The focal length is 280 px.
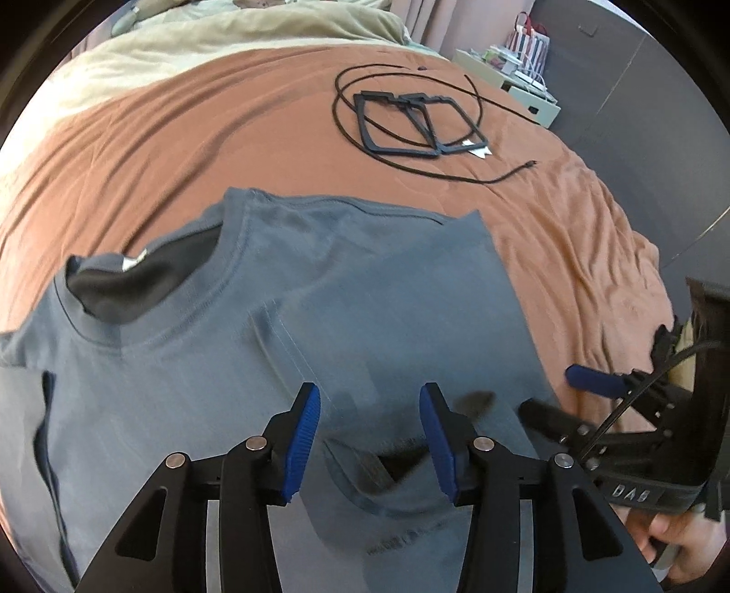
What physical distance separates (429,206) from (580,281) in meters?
0.17

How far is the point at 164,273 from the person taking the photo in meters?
0.15

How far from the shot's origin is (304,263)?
6.94 inches

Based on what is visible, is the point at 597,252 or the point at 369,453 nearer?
the point at 369,453

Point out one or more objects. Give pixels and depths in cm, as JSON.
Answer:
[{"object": "grey-blue T-shirt", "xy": [283, 328], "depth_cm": 15.4}]

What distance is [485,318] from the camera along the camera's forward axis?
17.6cm

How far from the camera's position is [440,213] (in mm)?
222

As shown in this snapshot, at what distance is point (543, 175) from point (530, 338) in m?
0.28

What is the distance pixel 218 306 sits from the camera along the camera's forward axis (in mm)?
153

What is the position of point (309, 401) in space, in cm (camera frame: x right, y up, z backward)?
(-2.2, -3.2, -10.2)

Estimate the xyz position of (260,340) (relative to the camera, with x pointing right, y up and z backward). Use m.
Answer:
(-0.059, -0.013, -0.150)

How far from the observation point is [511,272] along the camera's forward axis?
0.21 m

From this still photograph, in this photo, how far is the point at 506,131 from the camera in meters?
0.30

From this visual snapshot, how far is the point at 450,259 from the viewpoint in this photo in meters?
0.19

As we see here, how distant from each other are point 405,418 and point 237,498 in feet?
0.35

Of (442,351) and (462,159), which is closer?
(442,351)

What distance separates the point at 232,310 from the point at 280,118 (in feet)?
0.74

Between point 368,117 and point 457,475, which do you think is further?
point 368,117
